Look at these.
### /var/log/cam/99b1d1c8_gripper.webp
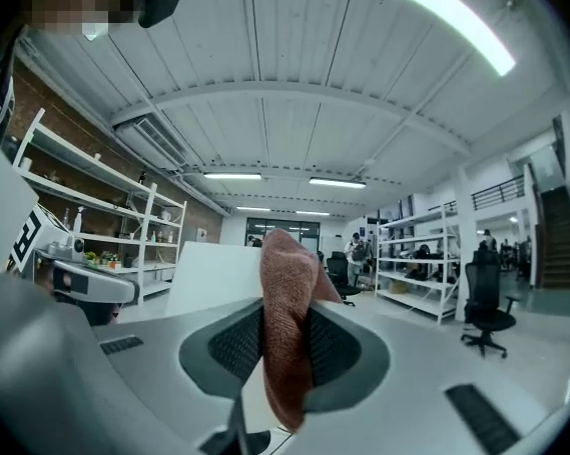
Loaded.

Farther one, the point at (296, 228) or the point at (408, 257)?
point at (296, 228)
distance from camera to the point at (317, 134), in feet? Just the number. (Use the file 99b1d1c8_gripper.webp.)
6.9
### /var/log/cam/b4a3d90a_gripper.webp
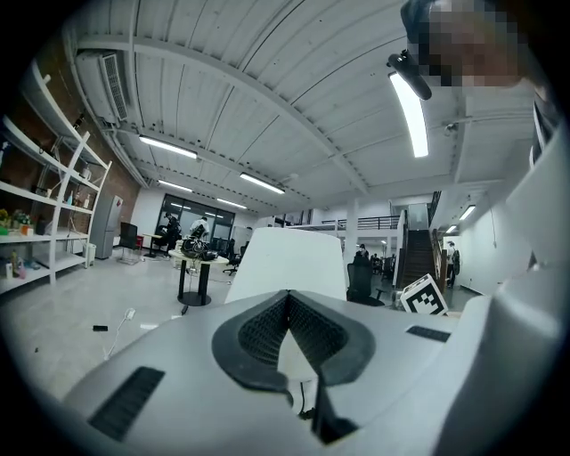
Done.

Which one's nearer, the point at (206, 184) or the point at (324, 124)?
point at (324, 124)
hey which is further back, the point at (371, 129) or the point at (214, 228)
point at (214, 228)
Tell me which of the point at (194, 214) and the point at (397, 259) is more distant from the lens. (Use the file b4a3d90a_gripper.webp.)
point at (194, 214)
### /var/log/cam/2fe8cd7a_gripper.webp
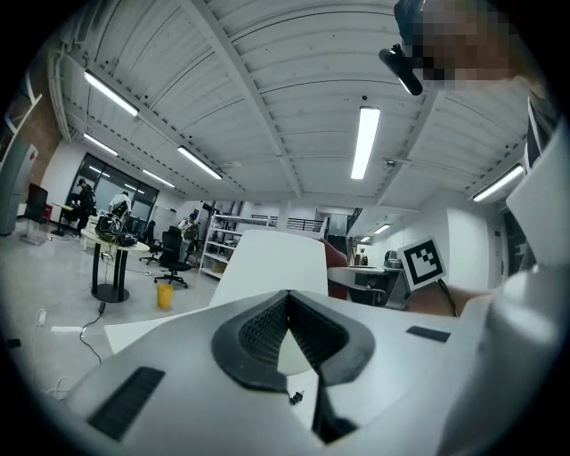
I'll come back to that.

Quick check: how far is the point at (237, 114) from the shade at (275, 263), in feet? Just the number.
7.7
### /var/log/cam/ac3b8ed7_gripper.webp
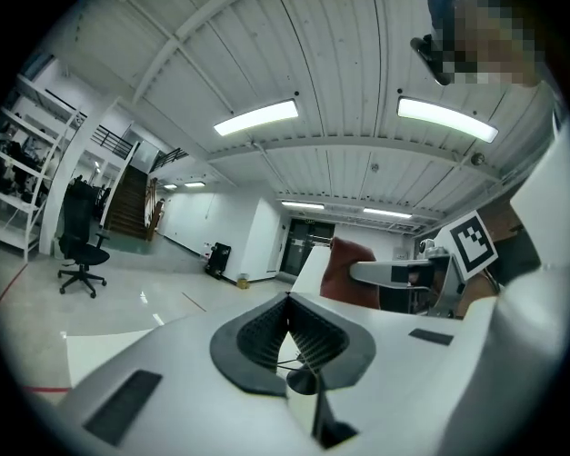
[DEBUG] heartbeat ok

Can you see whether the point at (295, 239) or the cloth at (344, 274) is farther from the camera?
point at (295, 239)
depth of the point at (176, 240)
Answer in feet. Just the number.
13.7
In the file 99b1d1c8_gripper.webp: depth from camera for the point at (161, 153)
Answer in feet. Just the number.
7.0
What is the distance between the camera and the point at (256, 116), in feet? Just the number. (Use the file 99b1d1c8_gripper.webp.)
6.1
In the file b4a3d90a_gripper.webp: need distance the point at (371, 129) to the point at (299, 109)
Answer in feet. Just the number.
3.4
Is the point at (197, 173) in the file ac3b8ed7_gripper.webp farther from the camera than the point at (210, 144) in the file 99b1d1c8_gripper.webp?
Yes
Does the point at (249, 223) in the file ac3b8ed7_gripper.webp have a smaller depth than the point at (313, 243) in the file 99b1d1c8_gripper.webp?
Yes
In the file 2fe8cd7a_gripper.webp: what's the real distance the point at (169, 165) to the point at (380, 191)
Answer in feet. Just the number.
18.5
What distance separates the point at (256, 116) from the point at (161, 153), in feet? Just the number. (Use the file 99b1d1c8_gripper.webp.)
6.2
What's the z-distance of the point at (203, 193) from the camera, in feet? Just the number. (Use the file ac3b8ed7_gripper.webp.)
14.0
